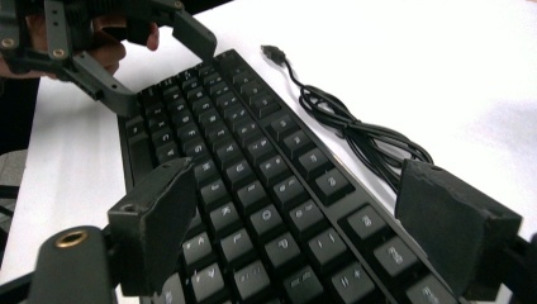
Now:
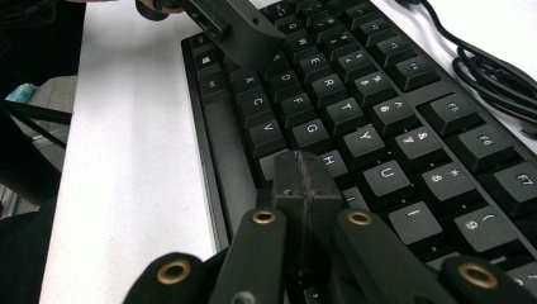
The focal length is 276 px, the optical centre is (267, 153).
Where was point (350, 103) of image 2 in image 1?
[224, 130]
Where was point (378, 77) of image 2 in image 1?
[242, 112]
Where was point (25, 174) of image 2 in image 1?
out of view
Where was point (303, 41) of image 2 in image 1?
[199, 94]
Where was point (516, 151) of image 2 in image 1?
[313, 144]
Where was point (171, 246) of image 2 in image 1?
hidden
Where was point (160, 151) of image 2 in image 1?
[97, 184]
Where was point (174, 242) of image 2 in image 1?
hidden
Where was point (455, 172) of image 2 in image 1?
[278, 161]
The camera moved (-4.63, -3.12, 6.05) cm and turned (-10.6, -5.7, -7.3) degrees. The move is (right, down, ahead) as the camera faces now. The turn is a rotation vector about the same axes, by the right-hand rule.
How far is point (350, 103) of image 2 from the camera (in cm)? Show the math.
Same point in image 1: (224, 130)
Lens distortion: small
With the camera's turn undone = (224, 130) rotated by (10.6, 5.7, 7.3) degrees = (257, 74)
Disparity in x = 257 - 350 = -93 px
Pixels from centre = 257 - 267 = -10 px
Depth = (focal length * move right - pixels from centre * move ahead) / disparity = (276 * (-4.63) - (-10) * 6.05) / (-93) = (-1277.88 - (-60.5)) / (-93) = -1217.38 / (-93) = 13.1 cm
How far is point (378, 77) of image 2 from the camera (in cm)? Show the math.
Same point in image 1: (242, 112)
Lens distortion: small
With the camera's turn undone = (242, 112) rotated by (10.6, 5.7, 7.3) degrees = (278, 57)
Disparity in x = 278 - 378 = -100 px
Pixels from centre = 278 - 267 = 11 px
Depth = (focal length * move right - pixels from centre * move ahead) / disparity = (276 * (-4.63) - 11 * 6.05) / (-100) = (-1277.88 - 66.55) / (-100) = -1344.43 / (-100) = 13.4 cm
